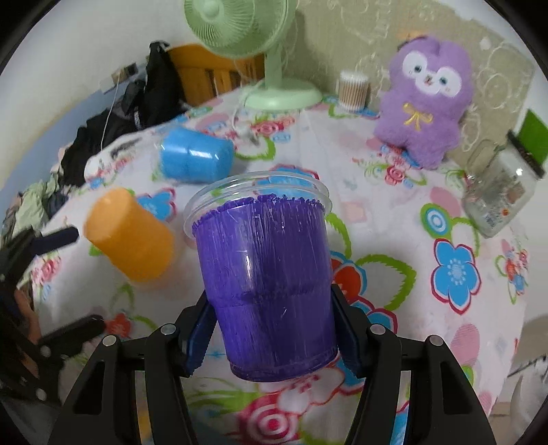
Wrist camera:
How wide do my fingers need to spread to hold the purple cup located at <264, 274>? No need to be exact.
Just about 57mm.
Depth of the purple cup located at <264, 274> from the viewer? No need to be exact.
I'd say 74mm.
